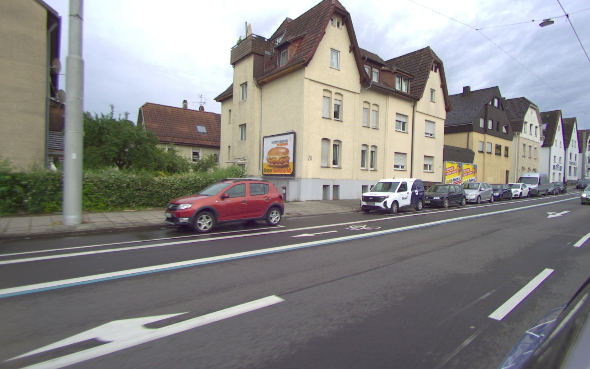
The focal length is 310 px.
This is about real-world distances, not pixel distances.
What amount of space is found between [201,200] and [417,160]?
74.6ft

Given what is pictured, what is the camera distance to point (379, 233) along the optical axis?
30.1 ft

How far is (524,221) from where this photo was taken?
11.9m

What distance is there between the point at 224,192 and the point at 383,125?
18.1 m

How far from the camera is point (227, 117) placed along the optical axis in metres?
27.5

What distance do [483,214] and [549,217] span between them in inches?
95.1

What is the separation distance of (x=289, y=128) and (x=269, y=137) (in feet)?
6.93

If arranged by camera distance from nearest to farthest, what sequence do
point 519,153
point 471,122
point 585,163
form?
point 471,122
point 519,153
point 585,163

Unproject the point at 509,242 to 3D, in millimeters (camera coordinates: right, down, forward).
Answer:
(5605, 1518, 7809)

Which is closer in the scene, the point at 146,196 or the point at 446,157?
the point at 146,196

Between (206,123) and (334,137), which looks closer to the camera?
(334,137)

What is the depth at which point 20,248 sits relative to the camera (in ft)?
22.4

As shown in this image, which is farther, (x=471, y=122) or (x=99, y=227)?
(x=471, y=122)

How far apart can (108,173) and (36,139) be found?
12.6ft

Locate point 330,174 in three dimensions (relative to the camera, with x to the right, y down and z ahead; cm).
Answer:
(266, -41, 2064)

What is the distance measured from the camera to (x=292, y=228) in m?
9.99

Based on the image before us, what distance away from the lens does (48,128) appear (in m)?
13.6

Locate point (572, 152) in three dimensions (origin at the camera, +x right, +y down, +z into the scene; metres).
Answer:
(57.20, -5.51, 61.95)

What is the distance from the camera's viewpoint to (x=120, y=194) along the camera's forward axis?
42.1 feet

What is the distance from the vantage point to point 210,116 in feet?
128

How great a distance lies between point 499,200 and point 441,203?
9880mm

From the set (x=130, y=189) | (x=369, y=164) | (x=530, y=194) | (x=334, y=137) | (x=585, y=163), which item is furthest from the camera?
(x=585, y=163)

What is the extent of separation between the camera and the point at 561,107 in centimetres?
5668
